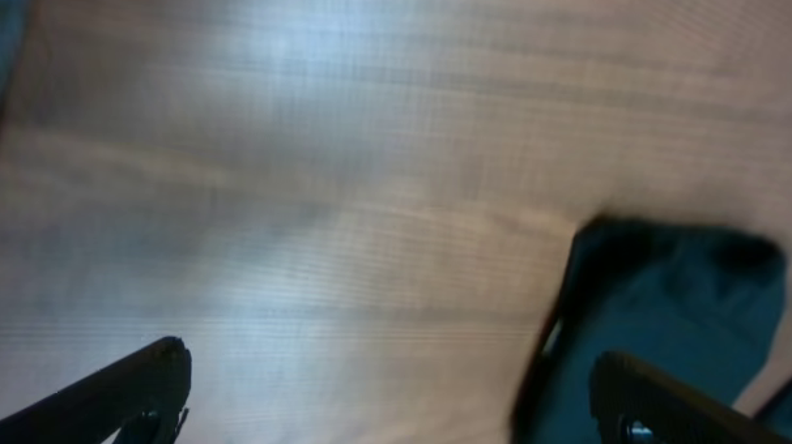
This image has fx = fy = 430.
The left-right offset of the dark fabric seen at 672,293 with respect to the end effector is 197 mm to the right.
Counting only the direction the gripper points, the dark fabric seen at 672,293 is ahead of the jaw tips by 172 mm.
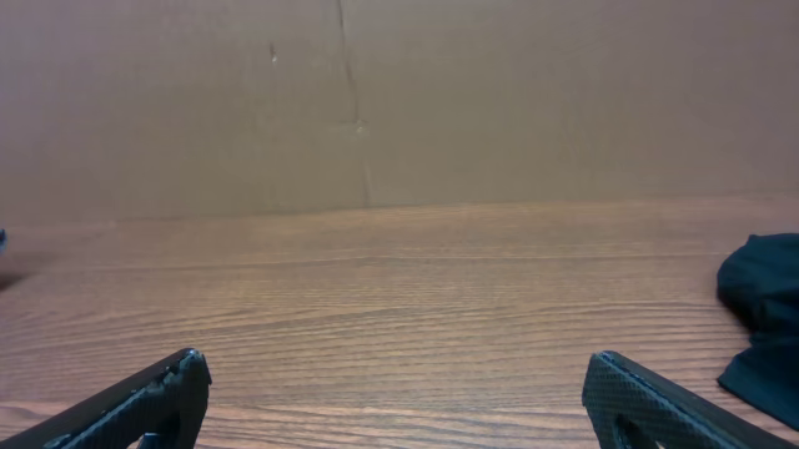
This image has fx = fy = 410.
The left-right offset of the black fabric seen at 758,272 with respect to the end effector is 316 mm to the right.
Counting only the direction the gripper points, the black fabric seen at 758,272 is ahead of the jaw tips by 232 mm.
